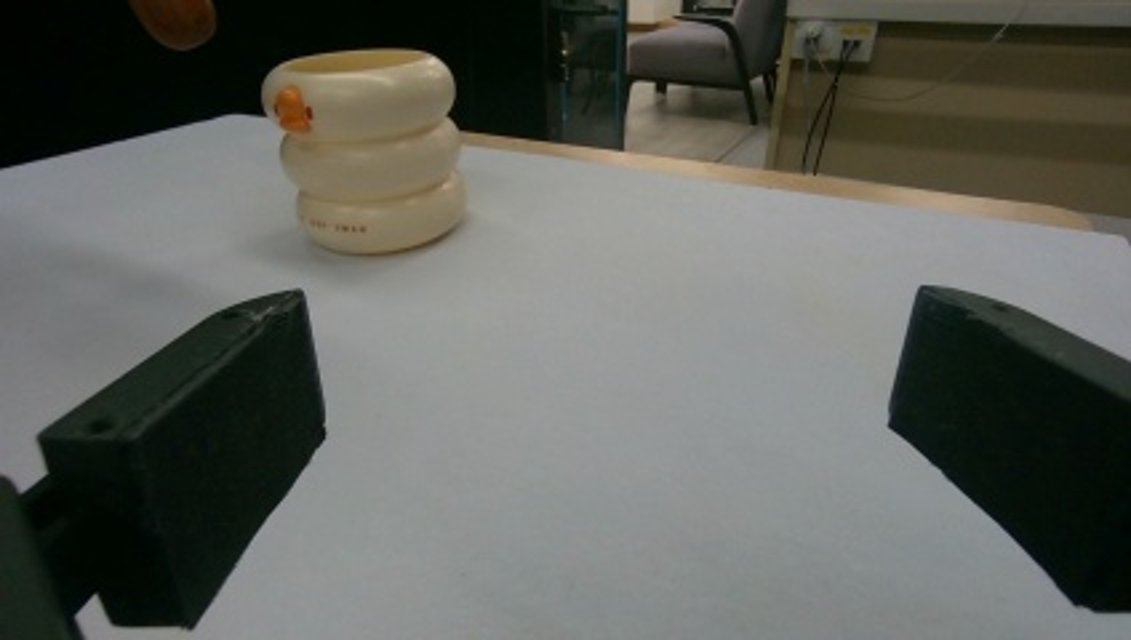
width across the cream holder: 10 cm
